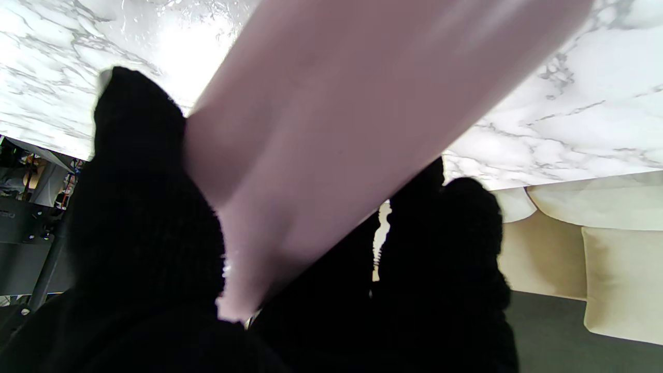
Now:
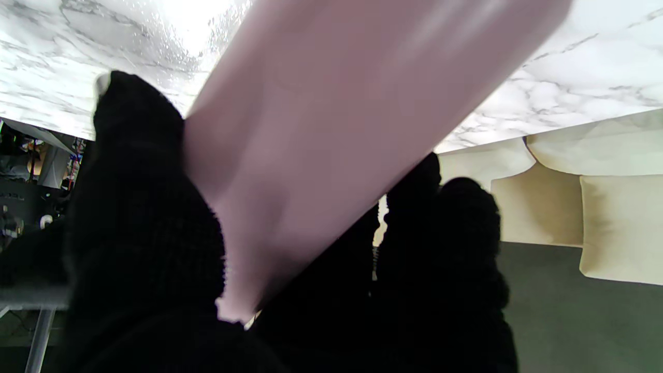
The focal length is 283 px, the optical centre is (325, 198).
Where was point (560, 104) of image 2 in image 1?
[564, 161]
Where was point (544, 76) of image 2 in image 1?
[549, 134]
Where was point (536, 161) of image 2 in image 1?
[537, 209]
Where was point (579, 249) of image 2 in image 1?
[583, 303]
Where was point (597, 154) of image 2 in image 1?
[599, 206]
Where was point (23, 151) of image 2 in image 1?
[21, 164]
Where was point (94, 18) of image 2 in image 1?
[104, 54]
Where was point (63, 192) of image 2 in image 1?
[55, 210]
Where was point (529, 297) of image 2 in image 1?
[532, 351]
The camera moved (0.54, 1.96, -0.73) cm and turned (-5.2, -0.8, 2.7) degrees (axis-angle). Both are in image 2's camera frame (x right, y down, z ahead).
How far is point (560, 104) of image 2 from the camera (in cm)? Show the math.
In image 1: (564, 161)
Lens distortion: small
Corrected for the turn = (564, 161) rotated by (5.2, 0.8, -2.7) degrees = (573, 122)
Shift in y = 122 - 104 = 18 px
Pixels from centre = 122 - 198 = -76 px
Depth = (focal length · move down - pixels from centre · move ahead) / shift = (283 · 1.96 - (-76) · (-0.73)) / 18 = (554.68 - 55.48) / 18 = 499.2 / 18 = 27.7 cm
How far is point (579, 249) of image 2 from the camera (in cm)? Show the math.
In image 1: (583, 303)
Lens distortion: small
Corrected for the turn = (583, 303) rotated by (5.2, 0.8, -2.7) degrees = (587, 264)
Shift in y = 264 - 249 = 15 px
Pixels from centre = 264 - 198 = 66 px
Depth = (focal length · move down - pixels from centre · move ahead) / shift = (283 · 1.96 - 66 · (-0.73)) / 15 = (554.68 - (-48.18)) / 15 = 602.86 / 15 = 40.2 cm
